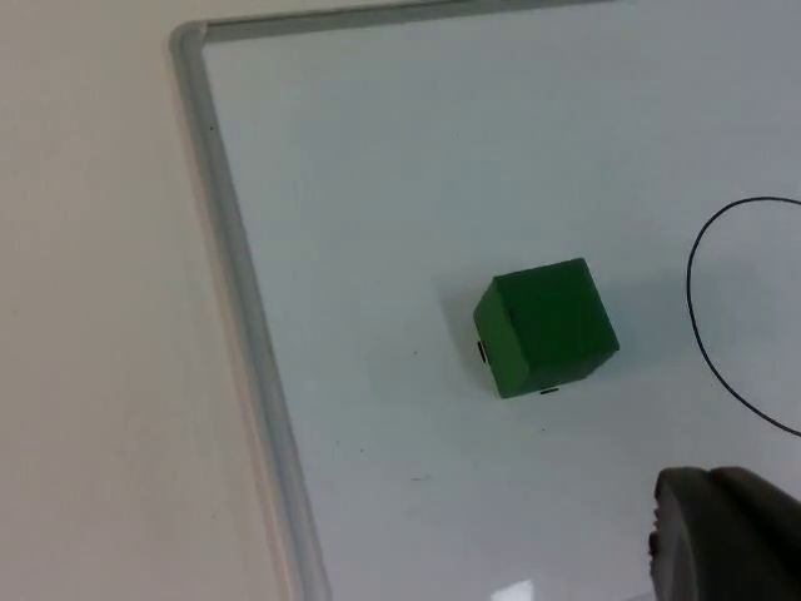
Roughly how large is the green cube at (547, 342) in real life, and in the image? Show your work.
Physical span ≈ 6.3 cm
Endpoints: (525, 270), (560, 385)
Span in the image = √((560 − 525)² + (385 − 270)²) = 120 px
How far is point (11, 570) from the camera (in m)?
0.336
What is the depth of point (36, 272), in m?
0.395
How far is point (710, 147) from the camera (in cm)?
50.0
